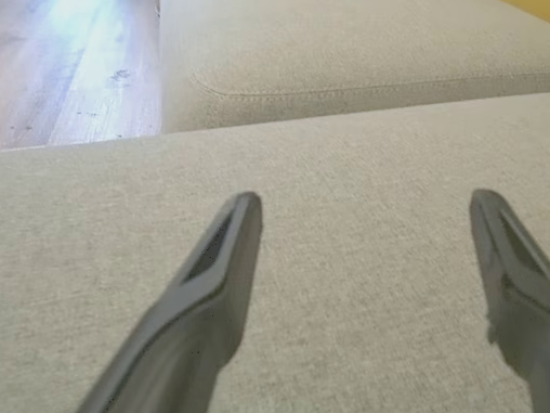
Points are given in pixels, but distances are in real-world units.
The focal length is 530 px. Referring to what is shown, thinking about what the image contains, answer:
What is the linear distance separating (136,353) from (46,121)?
1287mm

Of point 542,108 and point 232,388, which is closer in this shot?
point 232,388

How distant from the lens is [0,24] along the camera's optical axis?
75.65 inches

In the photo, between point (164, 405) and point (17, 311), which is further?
point (17, 311)

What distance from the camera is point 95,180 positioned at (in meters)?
0.297

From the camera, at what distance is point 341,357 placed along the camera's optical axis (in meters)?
0.181

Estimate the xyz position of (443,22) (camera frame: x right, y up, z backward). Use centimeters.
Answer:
(20.8, 23.0, -62.4)

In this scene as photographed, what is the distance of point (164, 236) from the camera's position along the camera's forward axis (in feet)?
0.800

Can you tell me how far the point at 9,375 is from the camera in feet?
0.612

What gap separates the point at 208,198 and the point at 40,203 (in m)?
0.082

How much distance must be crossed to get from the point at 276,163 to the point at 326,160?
0.028m

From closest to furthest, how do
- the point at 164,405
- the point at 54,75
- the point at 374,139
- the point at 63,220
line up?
the point at 164,405 → the point at 63,220 → the point at 374,139 → the point at 54,75

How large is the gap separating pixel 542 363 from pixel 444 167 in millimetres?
225

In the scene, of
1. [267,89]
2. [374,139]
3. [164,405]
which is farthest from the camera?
[267,89]

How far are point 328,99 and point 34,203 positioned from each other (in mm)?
315

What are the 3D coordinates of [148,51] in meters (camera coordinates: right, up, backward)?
(-0.381, 0.476, -1.664)

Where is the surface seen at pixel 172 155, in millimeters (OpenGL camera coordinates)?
(-59, 30, -322)

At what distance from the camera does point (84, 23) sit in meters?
1.934

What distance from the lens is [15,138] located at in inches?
46.34

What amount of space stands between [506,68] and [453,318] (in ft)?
1.505

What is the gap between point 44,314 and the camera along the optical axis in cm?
20.8

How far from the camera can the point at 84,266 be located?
0.758ft

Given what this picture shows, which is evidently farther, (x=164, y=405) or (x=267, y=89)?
(x=267, y=89)
